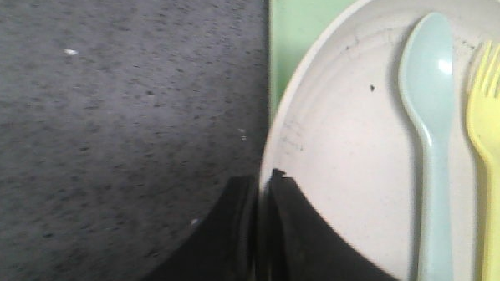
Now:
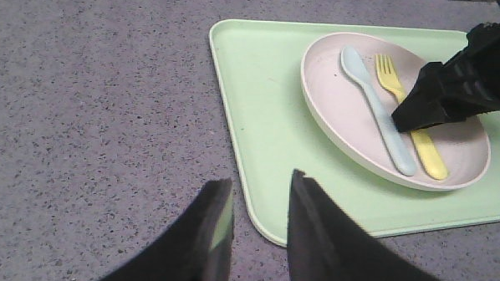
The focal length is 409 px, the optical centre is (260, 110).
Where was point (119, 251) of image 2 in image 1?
out of view
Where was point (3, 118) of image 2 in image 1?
out of view
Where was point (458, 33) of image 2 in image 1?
out of view
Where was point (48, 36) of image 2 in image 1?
out of view
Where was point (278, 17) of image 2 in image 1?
out of view
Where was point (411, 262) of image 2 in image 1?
out of view
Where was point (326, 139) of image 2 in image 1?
hidden
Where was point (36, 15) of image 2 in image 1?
out of view
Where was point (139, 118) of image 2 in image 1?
[150, 93]
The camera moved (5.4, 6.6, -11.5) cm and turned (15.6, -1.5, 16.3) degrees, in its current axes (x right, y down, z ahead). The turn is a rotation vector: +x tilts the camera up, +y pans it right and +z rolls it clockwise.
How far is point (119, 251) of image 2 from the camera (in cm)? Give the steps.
Match in image 1: out of view, so can't triangulate
Depth by eye ≈ 27.4 cm
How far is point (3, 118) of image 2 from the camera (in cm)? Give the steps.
Match in image 1: out of view, so can't triangulate
Depth by eye ≈ 32.2 cm
